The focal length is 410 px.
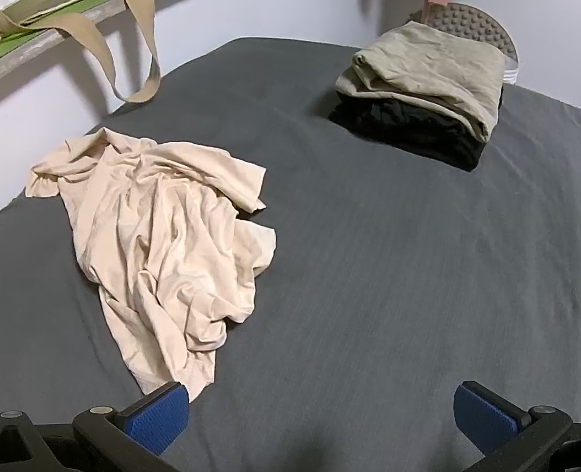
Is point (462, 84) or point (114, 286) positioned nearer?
point (114, 286)

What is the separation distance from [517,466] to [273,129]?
0.42 meters

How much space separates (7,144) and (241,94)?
11.72 inches

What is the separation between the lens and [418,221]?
34.0 cm

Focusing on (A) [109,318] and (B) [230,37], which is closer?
(A) [109,318]

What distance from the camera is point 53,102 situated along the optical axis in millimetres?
425

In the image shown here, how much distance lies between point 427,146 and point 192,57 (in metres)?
0.43

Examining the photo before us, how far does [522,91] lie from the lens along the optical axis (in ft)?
1.73

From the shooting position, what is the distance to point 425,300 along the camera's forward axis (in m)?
0.28

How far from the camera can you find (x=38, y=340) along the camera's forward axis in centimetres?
26.9

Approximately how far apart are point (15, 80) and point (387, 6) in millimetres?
1509

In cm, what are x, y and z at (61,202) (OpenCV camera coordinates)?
(-23.8, -4.0, 38.1)

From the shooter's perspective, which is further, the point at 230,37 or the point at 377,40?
the point at 230,37

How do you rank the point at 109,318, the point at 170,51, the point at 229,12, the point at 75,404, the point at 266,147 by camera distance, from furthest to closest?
the point at 229,12 → the point at 170,51 → the point at 266,147 → the point at 109,318 → the point at 75,404

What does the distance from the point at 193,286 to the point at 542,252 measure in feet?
0.94

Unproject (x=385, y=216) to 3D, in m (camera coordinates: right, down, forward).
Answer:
(0.080, -0.018, 0.345)

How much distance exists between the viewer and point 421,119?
1.260 feet

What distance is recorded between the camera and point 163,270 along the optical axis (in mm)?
264

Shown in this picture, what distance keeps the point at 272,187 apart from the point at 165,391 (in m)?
0.27

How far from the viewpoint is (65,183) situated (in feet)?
1.29

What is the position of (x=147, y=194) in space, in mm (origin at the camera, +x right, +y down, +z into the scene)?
(-115, -35, 318)

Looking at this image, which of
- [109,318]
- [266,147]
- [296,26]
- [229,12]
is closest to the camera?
[109,318]

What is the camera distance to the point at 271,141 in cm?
42.9
